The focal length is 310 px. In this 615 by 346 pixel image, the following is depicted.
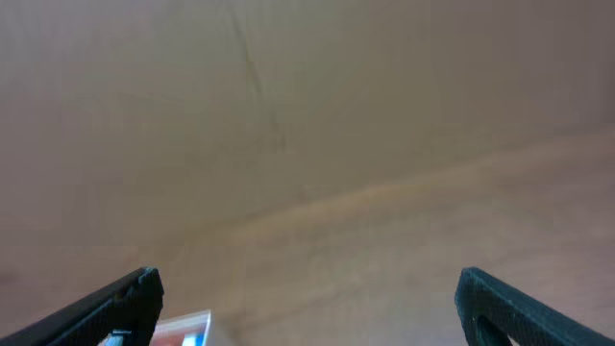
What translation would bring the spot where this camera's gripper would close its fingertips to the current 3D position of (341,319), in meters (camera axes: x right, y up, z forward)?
(0.052, -0.173, 0.343)

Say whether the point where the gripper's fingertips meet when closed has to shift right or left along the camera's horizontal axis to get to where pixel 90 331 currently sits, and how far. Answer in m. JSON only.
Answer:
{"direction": "left", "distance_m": 0.046}

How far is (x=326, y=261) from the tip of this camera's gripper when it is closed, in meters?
0.463

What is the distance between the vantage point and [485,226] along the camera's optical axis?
1.608ft

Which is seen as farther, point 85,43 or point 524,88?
point 524,88

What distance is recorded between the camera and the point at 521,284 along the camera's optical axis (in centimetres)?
39.6

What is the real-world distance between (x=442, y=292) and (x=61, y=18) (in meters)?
0.735

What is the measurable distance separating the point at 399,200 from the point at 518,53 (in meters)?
0.335

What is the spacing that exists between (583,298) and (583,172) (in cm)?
25.9

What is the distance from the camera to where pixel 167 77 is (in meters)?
0.563

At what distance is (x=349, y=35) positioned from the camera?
0.533 meters

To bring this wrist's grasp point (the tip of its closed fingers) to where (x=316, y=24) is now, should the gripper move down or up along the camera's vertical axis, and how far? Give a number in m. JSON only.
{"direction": "up", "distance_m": 0.283}

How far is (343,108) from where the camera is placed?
0.592 meters

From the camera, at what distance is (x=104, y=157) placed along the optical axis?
63.7 centimetres

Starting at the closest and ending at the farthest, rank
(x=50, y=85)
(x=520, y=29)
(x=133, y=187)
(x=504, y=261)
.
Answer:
(x=504, y=261), (x=520, y=29), (x=50, y=85), (x=133, y=187)

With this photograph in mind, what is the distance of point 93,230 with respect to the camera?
0.727m

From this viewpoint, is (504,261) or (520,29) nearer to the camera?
(504,261)

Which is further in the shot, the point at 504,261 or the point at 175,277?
the point at 175,277

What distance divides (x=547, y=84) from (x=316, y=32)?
437 mm

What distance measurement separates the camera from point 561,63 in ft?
1.817

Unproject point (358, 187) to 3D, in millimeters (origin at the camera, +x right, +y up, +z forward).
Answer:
(117, -35, 676)

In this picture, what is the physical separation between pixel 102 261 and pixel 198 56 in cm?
58.2

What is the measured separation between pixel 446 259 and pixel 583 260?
0.530ft

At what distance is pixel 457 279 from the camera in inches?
17.00

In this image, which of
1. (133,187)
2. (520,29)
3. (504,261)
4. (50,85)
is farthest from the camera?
(133,187)

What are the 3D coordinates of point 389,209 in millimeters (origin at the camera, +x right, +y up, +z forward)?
(163, -72, 600)

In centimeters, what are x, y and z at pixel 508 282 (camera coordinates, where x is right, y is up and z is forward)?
(26.7, -14.4, 40.4)
